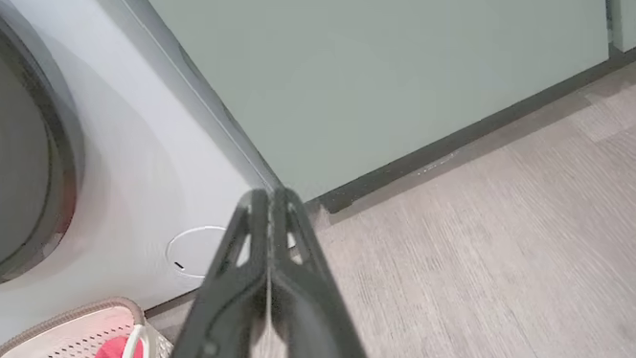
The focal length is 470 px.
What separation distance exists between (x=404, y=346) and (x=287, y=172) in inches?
9.83

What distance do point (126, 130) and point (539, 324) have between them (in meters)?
0.488

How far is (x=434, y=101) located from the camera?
1.913 ft

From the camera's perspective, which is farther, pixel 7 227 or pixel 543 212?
pixel 543 212

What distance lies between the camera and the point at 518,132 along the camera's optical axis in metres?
0.700

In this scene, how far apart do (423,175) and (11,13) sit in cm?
56.3

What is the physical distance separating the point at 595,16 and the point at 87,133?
1.914 ft

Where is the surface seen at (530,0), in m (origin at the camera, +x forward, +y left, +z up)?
(0.521, -0.228, 0.193)

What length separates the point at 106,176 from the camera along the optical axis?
536 millimetres

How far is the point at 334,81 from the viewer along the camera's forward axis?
0.532 metres

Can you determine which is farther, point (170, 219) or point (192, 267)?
point (192, 267)

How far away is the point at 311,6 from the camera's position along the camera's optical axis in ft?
1.536

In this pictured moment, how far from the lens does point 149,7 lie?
1.474 ft

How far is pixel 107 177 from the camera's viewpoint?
0.538m

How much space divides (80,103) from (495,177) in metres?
0.532

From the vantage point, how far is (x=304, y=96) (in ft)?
1.762

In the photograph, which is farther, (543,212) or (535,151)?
(535,151)

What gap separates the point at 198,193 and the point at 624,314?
1.562 feet

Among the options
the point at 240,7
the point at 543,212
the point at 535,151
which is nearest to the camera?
the point at 240,7

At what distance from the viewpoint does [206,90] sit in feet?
1.691

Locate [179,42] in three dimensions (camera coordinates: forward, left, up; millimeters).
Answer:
(464, 141, 140)

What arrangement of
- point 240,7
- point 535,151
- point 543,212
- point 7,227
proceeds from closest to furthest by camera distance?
1. point 240,7
2. point 7,227
3. point 543,212
4. point 535,151

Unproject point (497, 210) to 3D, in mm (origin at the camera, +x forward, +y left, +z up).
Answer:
(631, -230, -40)
